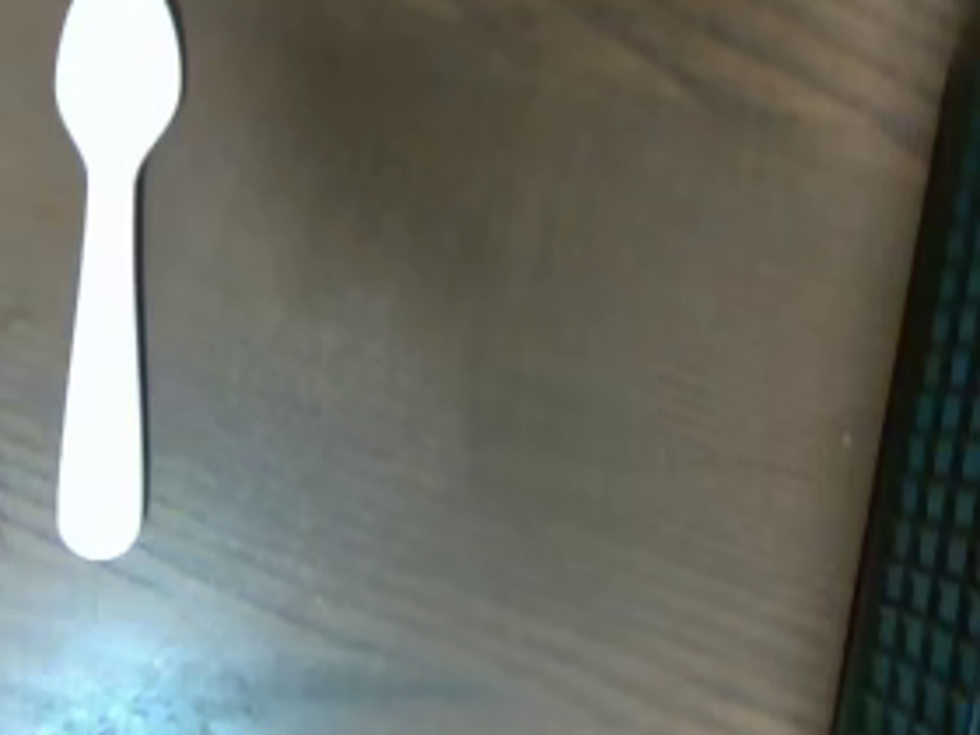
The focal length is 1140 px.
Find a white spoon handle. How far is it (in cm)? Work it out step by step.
Position in the image: (103, 421)
Edge pixels: (101, 169), (101, 558)
Span in the image = 558 - 169 = 389 px
Real span ≈ 10.8 cm
Distance = focal length · real span / span in the image = 1140 · 10.8 / 389 = 31.7 cm
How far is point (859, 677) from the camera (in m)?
0.322
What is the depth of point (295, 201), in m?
0.326
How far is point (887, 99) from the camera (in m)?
0.349
